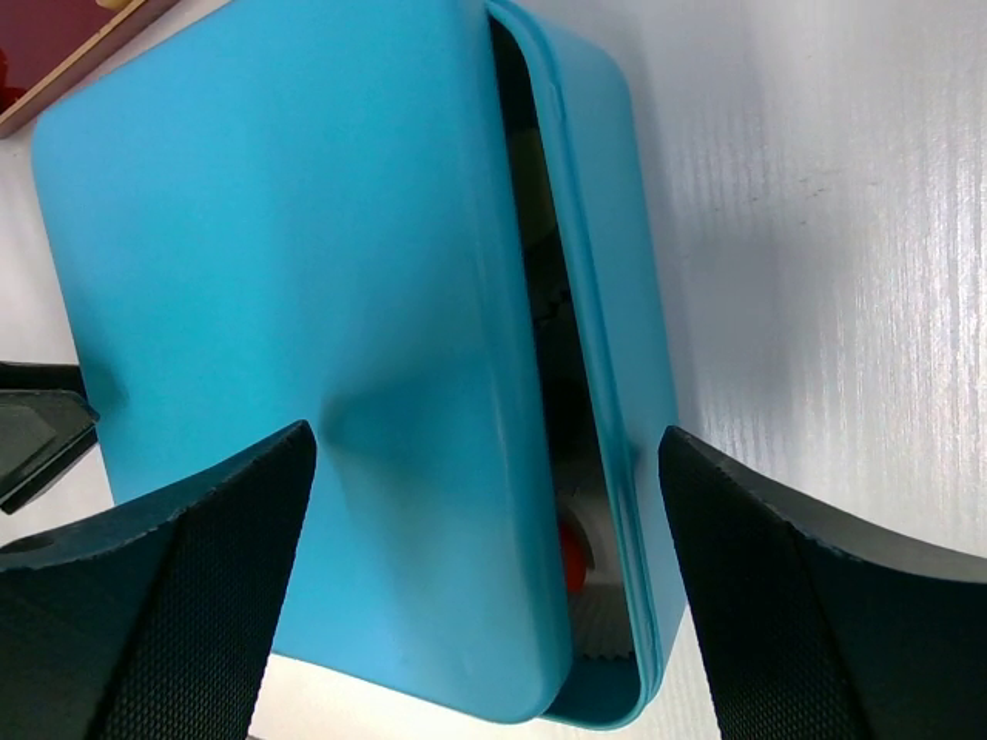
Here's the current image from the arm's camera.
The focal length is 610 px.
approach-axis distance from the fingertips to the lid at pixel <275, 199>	0.041 metres.
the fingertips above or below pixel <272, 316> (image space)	Below.
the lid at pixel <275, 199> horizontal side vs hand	Left.
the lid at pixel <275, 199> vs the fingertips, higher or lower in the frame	Higher.
